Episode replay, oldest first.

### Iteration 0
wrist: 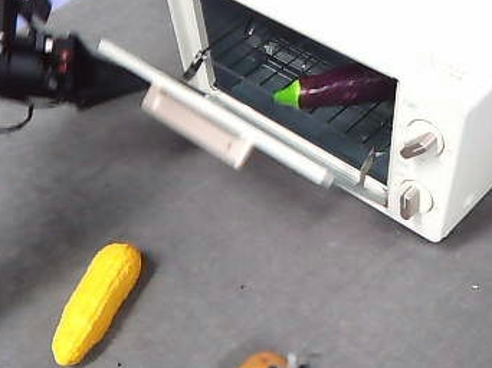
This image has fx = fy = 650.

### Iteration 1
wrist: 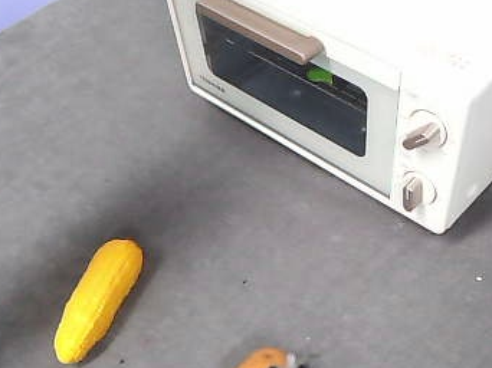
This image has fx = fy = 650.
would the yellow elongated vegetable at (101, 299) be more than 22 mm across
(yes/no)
Yes

